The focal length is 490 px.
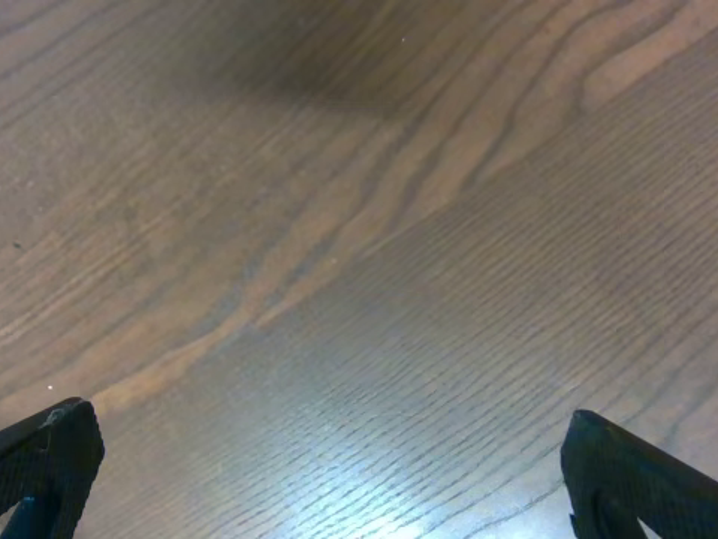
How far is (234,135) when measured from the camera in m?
0.28

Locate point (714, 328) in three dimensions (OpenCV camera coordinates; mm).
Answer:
(186, 31, 267)

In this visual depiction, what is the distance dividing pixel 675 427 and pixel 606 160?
146 millimetres

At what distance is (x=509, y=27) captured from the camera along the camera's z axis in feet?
0.89

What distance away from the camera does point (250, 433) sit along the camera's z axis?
28.0cm

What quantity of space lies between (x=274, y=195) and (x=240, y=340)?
0.09 m

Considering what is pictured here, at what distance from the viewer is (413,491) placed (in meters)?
0.28

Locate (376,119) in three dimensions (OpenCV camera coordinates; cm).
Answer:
(0.9, -8.5, 27.5)

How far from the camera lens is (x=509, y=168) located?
27.2cm

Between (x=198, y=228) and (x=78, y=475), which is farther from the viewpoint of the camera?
(x=198, y=228)

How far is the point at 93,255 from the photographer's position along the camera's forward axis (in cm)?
28.4

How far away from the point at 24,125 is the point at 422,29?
0.814ft

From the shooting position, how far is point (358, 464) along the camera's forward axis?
277 millimetres

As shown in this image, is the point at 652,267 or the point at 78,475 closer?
the point at 78,475

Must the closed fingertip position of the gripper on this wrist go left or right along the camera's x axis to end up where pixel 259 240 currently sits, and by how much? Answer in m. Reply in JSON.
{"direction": "left", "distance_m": 0.051}

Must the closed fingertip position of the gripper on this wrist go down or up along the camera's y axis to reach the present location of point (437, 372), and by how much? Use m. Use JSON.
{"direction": "down", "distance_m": 0.023}

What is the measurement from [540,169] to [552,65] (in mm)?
57

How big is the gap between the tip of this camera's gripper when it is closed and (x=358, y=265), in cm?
18.5

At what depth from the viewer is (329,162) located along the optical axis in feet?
0.91

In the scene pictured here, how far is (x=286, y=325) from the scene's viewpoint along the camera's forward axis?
27.9 cm

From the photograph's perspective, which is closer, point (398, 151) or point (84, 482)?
point (84, 482)

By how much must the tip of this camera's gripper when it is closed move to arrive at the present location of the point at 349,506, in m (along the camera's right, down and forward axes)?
(0.001, 0.101, 0.183)

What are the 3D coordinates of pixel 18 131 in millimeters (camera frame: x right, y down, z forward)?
(-213, -87, 286)

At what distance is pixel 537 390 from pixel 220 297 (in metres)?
0.18

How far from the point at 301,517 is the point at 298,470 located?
27mm
